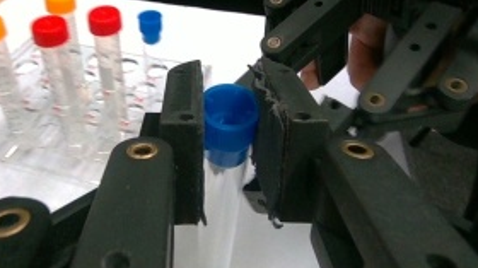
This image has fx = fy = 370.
Camera-to-red cap seen at (103, 16) range in millimeters?
227
Set the gripper width for the red cap seen at (103, 16): how wide is it in millimeters?
18
